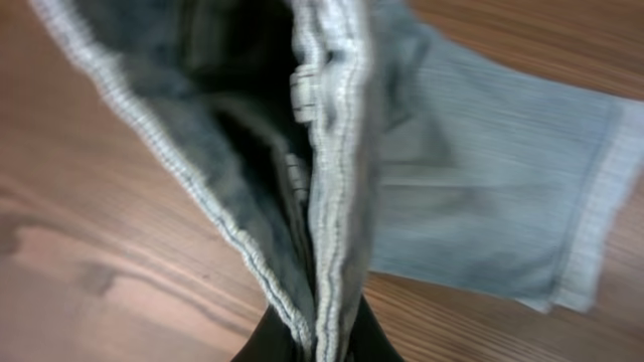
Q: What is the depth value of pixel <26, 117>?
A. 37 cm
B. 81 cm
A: A
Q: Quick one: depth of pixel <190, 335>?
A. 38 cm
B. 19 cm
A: A
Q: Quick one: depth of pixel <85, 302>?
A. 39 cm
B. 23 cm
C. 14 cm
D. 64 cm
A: A
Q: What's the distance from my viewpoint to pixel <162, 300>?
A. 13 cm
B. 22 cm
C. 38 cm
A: C
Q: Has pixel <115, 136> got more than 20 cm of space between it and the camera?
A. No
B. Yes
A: B
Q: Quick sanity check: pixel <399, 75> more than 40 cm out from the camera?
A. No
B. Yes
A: A
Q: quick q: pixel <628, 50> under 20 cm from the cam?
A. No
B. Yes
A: A
